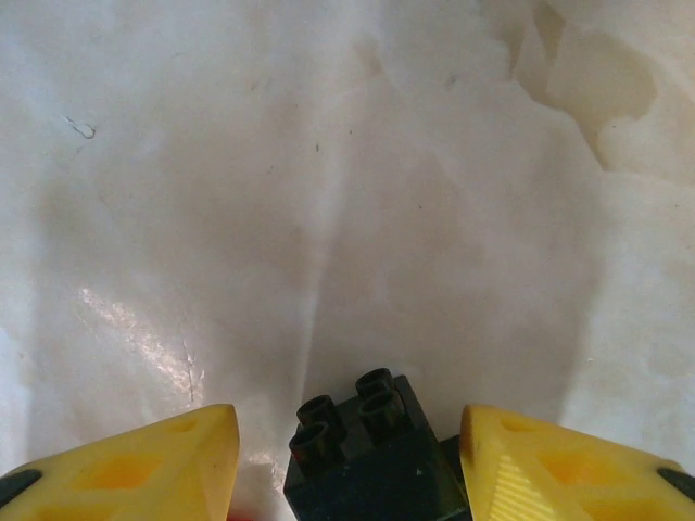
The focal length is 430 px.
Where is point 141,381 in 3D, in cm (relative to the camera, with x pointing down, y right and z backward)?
(3.1, -5.4, -11.2)

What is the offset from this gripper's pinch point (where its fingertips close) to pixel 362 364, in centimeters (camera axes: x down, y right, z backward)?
(-0.9, 0.3, -1.9)

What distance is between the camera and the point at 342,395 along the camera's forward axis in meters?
0.113

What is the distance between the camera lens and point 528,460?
0.066 metres

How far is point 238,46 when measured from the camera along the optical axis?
107 mm

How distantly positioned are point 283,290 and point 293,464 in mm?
42

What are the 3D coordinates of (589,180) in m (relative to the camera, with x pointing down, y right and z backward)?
(-0.022, 0.063, -0.111)

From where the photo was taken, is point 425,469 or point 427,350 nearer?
point 425,469

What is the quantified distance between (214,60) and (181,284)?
0.189ft

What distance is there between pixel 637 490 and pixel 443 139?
0.272ft

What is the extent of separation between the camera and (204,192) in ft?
0.358

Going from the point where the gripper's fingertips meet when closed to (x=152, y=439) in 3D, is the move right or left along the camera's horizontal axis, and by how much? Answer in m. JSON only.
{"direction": "left", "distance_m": 0.035}

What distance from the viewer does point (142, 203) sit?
10.9cm

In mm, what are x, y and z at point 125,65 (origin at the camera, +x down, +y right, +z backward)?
(-50, -56, -107)

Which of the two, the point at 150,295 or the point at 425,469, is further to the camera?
the point at 150,295

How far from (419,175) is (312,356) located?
55 millimetres

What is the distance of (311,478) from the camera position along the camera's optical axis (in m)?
0.084

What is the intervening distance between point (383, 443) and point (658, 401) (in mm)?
84

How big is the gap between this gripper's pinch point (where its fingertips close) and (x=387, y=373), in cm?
1.8

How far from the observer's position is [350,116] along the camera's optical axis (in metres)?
0.109

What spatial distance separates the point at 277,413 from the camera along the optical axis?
11.3 cm

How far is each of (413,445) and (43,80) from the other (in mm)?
123

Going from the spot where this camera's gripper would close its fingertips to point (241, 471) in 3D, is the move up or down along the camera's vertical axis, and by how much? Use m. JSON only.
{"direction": "down", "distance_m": 0.020}

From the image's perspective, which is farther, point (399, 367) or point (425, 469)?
point (399, 367)

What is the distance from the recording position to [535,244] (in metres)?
0.112
